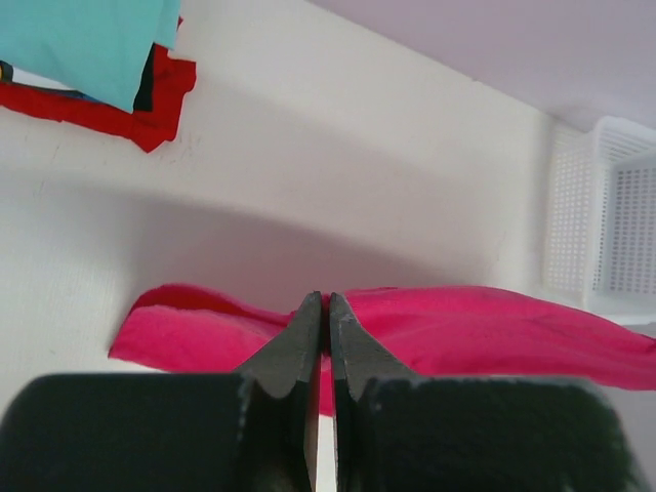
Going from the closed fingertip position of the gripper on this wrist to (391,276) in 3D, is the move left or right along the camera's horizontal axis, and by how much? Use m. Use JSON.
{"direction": "right", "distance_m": 0.092}

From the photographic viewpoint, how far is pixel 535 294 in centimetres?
74.5

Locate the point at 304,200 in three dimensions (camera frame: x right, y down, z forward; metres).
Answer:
(-0.034, -0.069, 0.537)

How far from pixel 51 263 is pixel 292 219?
0.27m

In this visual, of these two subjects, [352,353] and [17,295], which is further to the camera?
[17,295]

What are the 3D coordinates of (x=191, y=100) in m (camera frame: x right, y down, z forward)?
(-0.163, -0.178, 0.470)

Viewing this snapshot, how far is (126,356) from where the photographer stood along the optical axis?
0.45 meters

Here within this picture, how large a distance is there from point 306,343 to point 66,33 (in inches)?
15.47

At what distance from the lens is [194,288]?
476 millimetres

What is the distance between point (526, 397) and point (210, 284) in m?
0.48

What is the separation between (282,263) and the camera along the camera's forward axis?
20.74 inches

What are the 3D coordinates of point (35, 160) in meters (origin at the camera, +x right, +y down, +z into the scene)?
(-0.301, -0.094, 0.407)

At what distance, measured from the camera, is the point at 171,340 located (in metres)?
0.46

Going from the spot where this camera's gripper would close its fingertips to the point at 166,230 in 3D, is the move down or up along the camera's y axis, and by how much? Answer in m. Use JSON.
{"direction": "up", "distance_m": 0.043}

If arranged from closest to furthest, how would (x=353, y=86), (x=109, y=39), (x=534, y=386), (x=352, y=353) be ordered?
1. (x=534, y=386)
2. (x=352, y=353)
3. (x=109, y=39)
4. (x=353, y=86)

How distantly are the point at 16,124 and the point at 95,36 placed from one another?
13.3cm

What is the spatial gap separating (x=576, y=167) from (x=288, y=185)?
51.1cm

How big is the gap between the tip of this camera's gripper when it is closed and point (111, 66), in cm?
34.5

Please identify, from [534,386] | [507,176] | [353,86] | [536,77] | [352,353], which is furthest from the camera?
[507,176]

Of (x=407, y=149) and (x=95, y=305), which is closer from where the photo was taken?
(x=95, y=305)

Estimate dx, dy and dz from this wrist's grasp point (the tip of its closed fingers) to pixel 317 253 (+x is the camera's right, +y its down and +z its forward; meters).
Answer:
(-0.016, -0.016, 0.398)

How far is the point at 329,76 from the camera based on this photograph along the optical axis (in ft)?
1.80

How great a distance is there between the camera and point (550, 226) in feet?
2.43

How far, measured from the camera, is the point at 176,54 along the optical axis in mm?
461

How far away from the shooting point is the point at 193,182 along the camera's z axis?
0.47 metres

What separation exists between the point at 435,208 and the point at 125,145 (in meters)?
0.44
